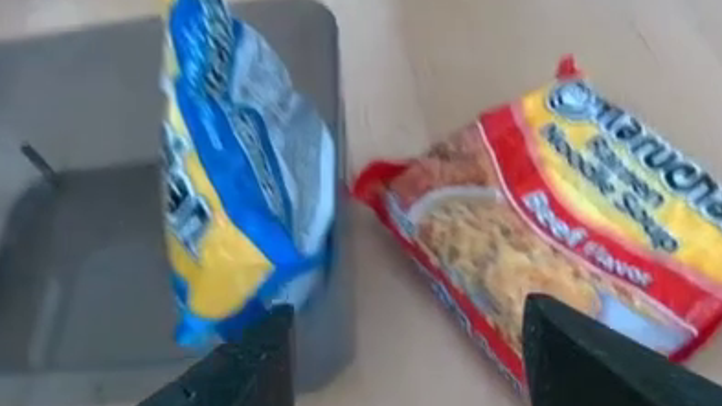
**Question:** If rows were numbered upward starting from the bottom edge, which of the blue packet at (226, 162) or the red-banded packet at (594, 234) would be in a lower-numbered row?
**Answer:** The red-banded packet.

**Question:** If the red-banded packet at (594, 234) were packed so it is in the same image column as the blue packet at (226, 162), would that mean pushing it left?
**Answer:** Yes.

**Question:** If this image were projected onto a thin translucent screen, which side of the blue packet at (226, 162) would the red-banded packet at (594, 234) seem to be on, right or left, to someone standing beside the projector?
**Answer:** Right.

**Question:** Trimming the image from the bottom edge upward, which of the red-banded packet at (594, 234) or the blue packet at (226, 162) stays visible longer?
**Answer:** The blue packet.

